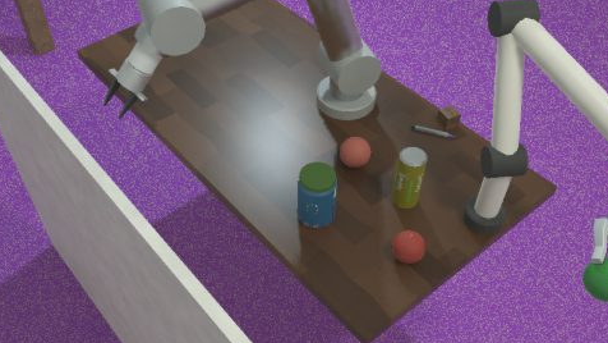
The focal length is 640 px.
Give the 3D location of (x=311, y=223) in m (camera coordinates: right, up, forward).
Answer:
(0.013, -0.103, 1.284)

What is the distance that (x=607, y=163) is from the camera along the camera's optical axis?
2.352 metres

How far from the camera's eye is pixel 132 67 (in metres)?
1.244

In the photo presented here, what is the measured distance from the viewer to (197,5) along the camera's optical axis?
1192mm

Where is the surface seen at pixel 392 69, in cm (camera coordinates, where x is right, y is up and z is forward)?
(36.4, 42.2, 269.6)

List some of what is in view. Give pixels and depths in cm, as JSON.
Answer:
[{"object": "jar", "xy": [317, 195], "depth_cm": 122.1}, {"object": "can", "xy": [409, 177], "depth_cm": 126.4}]

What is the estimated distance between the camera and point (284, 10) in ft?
5.975

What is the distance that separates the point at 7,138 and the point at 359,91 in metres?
0.931

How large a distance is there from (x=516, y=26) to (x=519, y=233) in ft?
3.889

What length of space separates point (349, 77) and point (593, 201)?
1223 mm

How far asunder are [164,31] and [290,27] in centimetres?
64.2

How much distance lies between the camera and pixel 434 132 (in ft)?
4.862

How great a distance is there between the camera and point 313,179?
48.14 inches

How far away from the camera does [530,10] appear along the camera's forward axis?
3.551 feet

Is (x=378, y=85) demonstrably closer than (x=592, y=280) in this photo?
No

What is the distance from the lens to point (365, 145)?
4.521 ft
